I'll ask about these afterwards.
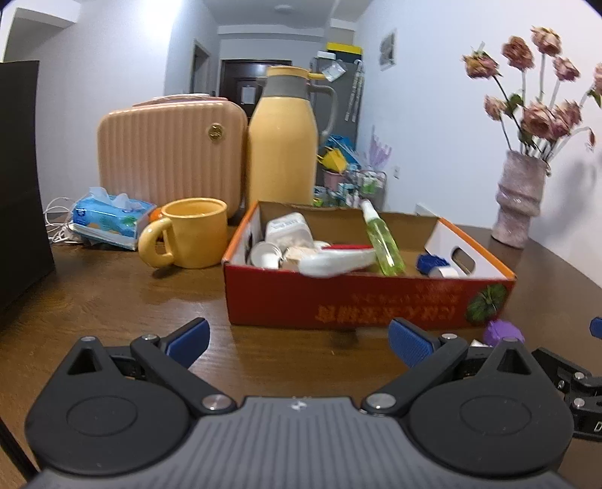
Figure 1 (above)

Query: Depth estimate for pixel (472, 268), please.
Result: 0.346 meters
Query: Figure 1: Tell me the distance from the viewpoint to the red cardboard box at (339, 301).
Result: 0.258 meters
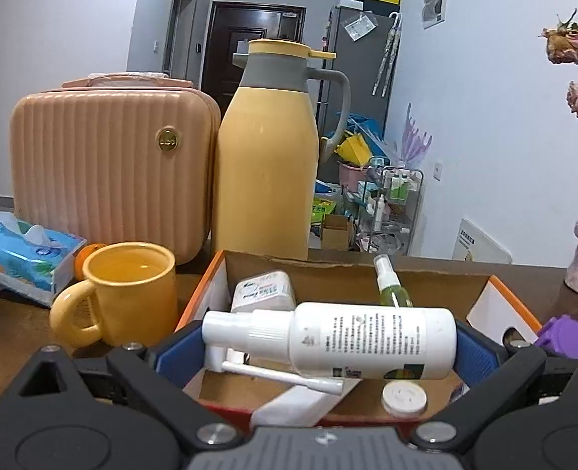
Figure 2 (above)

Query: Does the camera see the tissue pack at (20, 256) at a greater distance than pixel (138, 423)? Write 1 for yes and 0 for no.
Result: 1
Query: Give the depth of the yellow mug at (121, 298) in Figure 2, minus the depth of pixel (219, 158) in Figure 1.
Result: -0.157 meters
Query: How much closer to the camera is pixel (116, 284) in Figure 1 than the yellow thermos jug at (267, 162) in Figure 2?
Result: 0.140 meters
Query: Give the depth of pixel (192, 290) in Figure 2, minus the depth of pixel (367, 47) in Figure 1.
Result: -1.898 meters
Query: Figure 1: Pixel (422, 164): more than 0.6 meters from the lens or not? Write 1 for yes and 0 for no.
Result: 1
